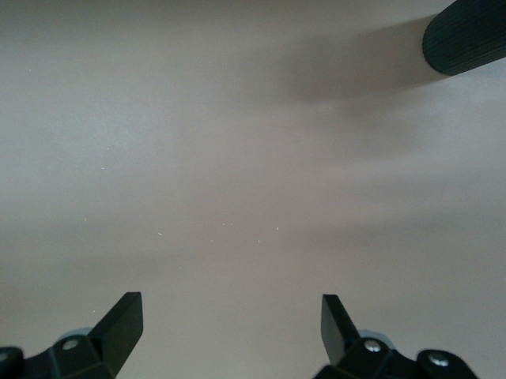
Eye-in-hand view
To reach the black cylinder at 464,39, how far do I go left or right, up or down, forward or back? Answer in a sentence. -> In the end effector's own frame, reaching the black cylinder at 464,39 takes a move of 26.8 centimeters to the right, 21.9 centimeters up and 22.9 centimeters forward.
